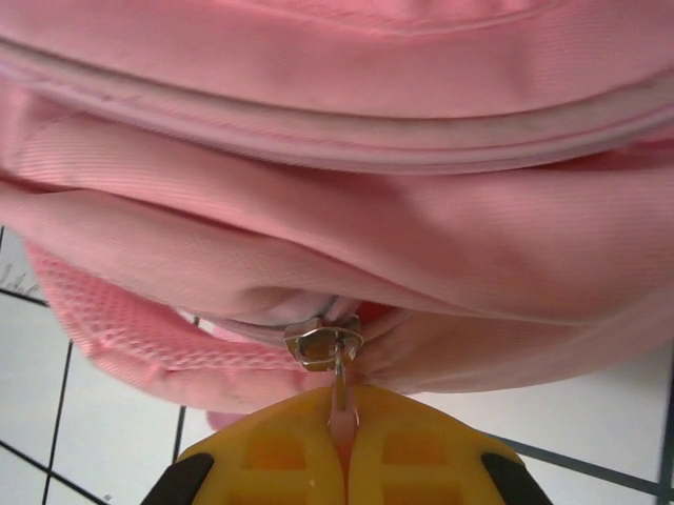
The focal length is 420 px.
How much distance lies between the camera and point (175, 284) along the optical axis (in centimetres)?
8.0

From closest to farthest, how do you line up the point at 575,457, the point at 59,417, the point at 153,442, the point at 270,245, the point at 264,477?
1. the point at 264,477
2. the point at 270,245
3. the point at 575,457
4. the point at 153,442
5. the point at 59,417

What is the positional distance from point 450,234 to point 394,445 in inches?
1.57

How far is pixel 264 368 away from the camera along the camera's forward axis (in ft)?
0.317

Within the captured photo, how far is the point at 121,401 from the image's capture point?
9.24 inches

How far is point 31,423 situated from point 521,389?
299 millimetres

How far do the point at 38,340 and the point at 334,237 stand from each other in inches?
11.15

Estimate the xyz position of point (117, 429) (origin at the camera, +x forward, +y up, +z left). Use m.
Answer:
(0.234, -0.098, 0.125)

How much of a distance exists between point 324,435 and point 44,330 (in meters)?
0.278

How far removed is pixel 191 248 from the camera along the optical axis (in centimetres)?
7.7

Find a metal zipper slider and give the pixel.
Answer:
(323, 343)

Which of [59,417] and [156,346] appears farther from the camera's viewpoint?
[59,417]

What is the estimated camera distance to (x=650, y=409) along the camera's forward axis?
0.434 feet

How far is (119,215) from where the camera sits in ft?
0.256

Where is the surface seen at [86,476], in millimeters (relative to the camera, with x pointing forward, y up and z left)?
(242, -129, 147)

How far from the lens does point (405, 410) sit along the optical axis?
0.253ft

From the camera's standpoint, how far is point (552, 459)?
0.467 feet

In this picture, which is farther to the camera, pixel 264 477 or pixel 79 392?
pixel 79 392
